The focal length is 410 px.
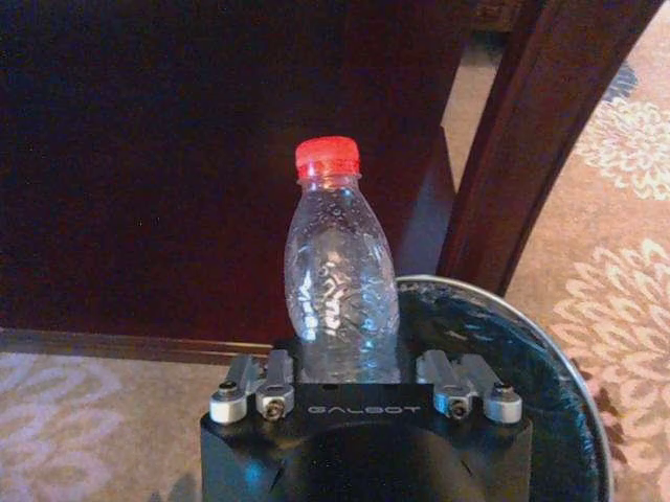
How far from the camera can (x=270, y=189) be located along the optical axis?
63.4 cm

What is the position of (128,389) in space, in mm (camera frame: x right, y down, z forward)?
(-273, 183, 549)

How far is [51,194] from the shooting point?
61.2 centimetres

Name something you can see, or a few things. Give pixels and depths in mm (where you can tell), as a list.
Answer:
- bin (523, 357): 326 mm
- red cap (327, 157)
- clear bottle (340, 276)

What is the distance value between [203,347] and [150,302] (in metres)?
0.098

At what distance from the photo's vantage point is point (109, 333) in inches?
20.68

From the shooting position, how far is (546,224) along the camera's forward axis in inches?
28.21

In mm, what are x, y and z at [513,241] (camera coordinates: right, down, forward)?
(163, -12, 363)

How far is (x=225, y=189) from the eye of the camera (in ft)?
2.065

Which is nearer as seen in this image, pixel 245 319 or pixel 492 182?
pixel 492 182

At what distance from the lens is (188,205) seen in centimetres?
61.7

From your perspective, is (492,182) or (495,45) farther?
(495,45)

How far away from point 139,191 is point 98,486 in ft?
1.304

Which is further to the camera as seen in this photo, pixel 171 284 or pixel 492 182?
pixel 171 284

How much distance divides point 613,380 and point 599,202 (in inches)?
13.84

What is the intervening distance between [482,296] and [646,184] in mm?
685

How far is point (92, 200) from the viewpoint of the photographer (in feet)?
2.005

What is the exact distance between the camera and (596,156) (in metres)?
0.826
